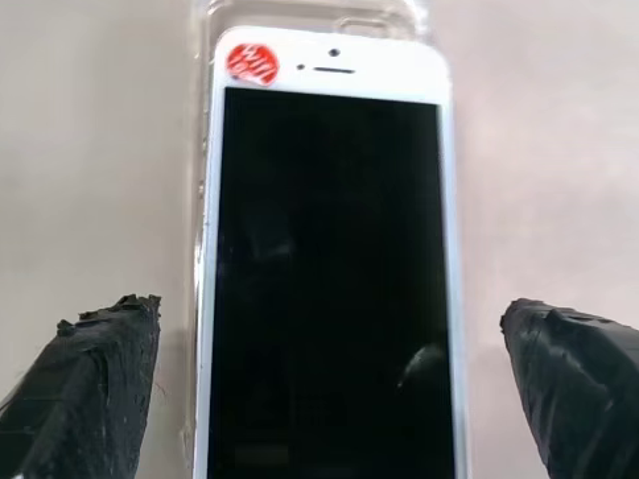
Set the gripper width for the red sticker at (x=251, y=62): how wide is it?
0.5 in.
Guess how far the red sticker at (x=251, y=62) is from the lens.
Options: 4.4 in | 18.4 in | 9.0 in
4.4 in
